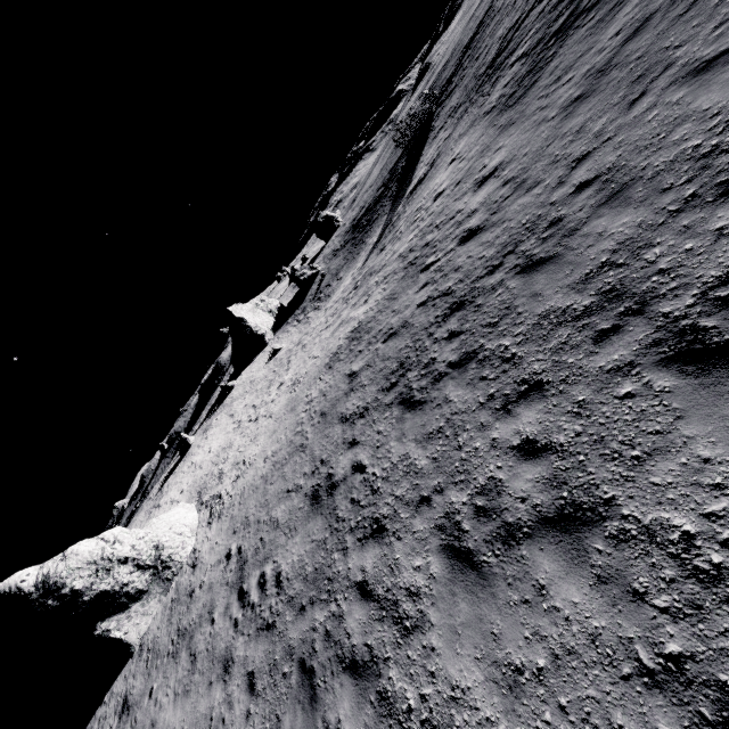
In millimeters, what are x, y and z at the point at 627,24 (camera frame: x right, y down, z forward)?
(6787, -8789, 9422)

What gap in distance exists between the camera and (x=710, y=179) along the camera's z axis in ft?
16.9

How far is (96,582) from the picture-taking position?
15.1 meters

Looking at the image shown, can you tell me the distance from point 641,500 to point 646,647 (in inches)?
52.5

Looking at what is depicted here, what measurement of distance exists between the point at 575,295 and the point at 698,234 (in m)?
1.70

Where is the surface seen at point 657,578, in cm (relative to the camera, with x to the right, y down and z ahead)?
(281, 205, 349)

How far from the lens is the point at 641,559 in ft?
12.0

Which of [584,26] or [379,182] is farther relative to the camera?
[379,182]

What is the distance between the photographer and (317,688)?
6.49 m

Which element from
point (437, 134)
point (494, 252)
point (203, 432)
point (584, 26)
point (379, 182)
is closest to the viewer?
point (494, 252)

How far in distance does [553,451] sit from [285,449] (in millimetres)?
12329

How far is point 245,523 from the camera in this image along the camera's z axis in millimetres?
14242

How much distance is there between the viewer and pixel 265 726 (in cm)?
706

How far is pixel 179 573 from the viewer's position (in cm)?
1684

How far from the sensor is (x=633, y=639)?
3.42m

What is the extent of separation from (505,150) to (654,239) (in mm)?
9103

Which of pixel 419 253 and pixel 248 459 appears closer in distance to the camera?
pixel 419 253

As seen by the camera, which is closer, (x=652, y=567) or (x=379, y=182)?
(x=652, y=567)

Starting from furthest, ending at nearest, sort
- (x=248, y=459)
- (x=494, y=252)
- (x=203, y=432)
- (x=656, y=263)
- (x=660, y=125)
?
(x=203, y=432), (x=248, y=459), (x=494, y=252), (x=660, y=125), (x=656, y=263)

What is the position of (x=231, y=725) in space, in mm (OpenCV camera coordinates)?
(-2878, 7820, 7906)

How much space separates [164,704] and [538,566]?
12.7 m

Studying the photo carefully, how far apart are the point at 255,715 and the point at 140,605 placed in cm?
1172

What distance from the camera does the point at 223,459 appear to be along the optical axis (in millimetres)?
25219
